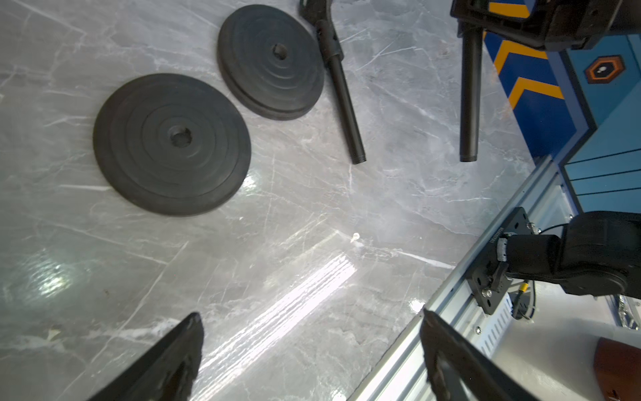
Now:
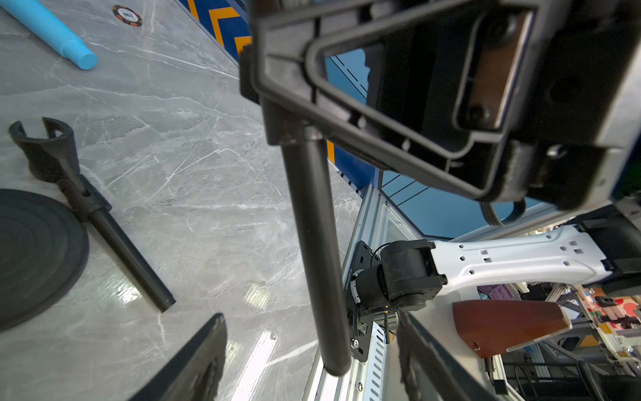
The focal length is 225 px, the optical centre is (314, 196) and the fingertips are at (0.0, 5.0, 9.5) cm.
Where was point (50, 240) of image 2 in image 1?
[309, 64]
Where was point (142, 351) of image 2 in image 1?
[337, 184]
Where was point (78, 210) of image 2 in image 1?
[326, 51]
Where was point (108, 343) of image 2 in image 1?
[320, 165]
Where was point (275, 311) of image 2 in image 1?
[426, 218]
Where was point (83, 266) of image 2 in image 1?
[317, 100]
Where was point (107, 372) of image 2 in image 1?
[317, 183]
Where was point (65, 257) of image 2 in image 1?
[314, 84]
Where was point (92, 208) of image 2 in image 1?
[335, 51]
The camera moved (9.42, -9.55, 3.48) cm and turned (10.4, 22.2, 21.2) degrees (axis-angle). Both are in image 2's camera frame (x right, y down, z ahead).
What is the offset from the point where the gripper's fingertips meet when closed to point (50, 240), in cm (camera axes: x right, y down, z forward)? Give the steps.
Match in image 1: (309, 64)
Lens distortion: small
With the camera's turn undone = (309, 64) rotated by (-10.4, -22.2, -21.2) degrees = (178, 128)
Disparity in x = 178 − 50 = 128 px
Pixels from centre = 178 − 314 = -136 px
Depth = (focal length × move right − pixels from centre × move ahead) / disparity = (225 × 9.42 − (-136) × 3.48) / 128 = (2119.5 − (-473.28)) / 128 = 2592.78 / 128 = 20.3 cm
Right of the camera ≈ -23.8 cm
Down from the camera ≈ 3.7 cm
Offset = (right, down, depth) − fingertips = (-23.8, 3.7, 20.3) − (0.0, 5.0, 9.5) = (-23.8, -1.3, 10.8) cm
Between the fingers? no
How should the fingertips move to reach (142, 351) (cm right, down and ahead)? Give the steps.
Match in image 1: (337, 184)
Lens distortion: small, but non-square pixels can throw off triangulation
Depth by eye ≈ 21.2 cm
Right of the camera ≈ -16.2 cm
Down from the camera ≈ 13.7 cm
Offset = (right, down, depth) − fingertips = (-16.2, 13.7, 21.2) − (0.0, 5.0, 9.5) = (-16.2, 8.7, 11.7) cm
Between the fingers? no
